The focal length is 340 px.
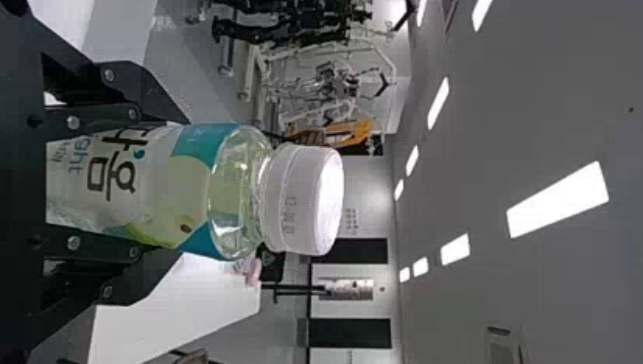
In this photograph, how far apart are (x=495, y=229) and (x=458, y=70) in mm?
2448

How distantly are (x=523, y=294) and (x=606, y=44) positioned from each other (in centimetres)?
204.9

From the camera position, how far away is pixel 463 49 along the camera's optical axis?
4.600 metres

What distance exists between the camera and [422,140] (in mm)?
6514

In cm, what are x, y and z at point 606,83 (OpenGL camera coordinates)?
(184.8, 64.2, -213.1)

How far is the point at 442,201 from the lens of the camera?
527.8 centimetres

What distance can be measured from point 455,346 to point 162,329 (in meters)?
4.649

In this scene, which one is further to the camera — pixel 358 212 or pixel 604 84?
pixel 358 212

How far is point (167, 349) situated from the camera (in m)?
0.860

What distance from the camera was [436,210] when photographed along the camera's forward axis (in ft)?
18.212

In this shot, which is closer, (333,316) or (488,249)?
(488,249)

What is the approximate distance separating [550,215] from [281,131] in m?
3.853

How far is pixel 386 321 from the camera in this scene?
795.3 cm

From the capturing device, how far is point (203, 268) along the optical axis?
1058 millimetres

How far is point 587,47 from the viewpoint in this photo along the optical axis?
90.63 inches

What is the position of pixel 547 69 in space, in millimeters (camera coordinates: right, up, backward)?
(1880, 941, -2745)

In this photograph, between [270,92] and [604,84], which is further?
[270,92]
